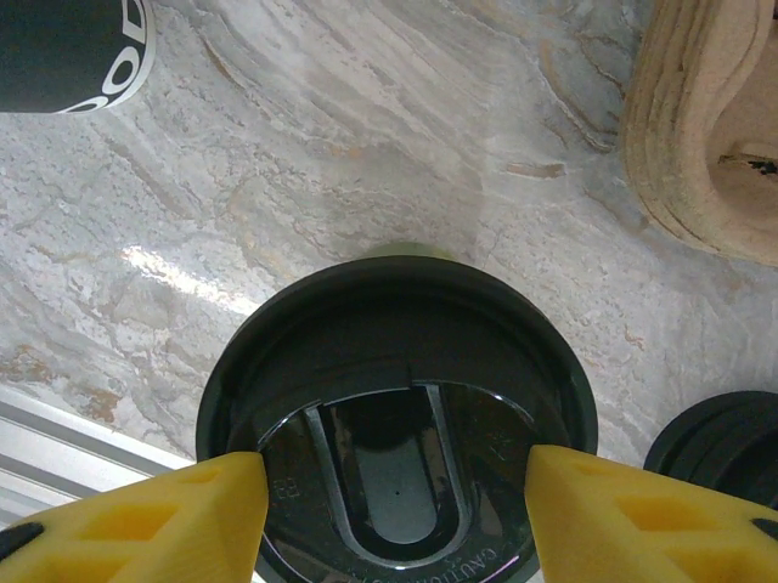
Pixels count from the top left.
Question: Which side border of the image, right or left, has less space between it and the dark cup?
Answer: left

Question: If the robot shifts sideways to the camera's right, does it go toward or away from the dark cup?
Answer: away from

